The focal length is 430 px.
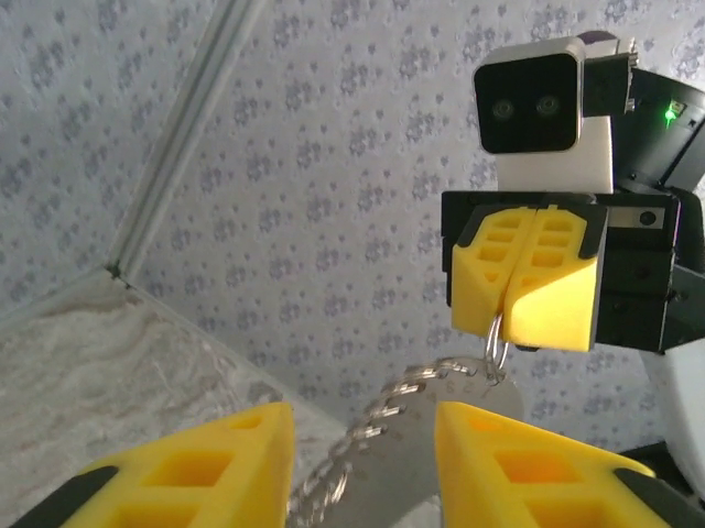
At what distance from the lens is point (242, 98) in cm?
65.1

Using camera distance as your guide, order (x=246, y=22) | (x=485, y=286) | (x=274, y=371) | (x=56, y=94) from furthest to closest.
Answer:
(x=274, y=371) → (x=246, y=22) → (x=56, y=94) → (x=485, y=286)

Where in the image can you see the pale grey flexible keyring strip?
[408, 476]

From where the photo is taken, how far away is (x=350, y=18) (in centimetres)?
58.5

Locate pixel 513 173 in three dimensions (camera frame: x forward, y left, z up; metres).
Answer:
(0.209, -0.076, 0.044)

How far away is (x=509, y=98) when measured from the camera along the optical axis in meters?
0.183

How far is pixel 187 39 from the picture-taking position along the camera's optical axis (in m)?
0.570

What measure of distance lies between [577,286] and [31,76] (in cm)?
48.6

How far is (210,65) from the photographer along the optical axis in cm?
61.9

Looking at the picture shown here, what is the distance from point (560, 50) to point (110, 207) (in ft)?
2.229

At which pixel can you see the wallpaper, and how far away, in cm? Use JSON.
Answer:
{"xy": [332, 165], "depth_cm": 66.6}

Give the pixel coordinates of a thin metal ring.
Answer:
[496, 350]

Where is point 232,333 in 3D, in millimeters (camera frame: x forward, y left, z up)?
(820, 237, -132)

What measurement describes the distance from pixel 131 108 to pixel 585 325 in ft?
1.956

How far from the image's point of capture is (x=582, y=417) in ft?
2.471

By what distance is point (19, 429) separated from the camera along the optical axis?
48.2 centimetres

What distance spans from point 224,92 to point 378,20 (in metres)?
0.252

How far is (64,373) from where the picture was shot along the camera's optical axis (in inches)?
22.04

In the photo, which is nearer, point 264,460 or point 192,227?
point 264,460

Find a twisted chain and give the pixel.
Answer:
(369, 422)

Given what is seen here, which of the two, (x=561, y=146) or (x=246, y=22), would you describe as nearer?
(x=561, y=146)
